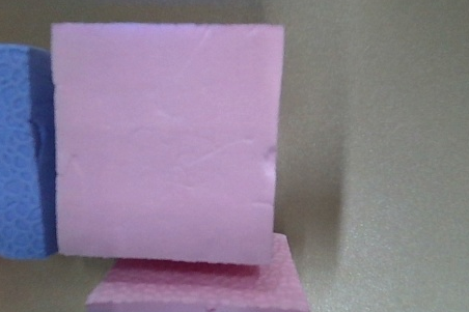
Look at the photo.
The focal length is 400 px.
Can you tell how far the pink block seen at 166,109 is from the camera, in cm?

10.0

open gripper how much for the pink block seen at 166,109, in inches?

2.2

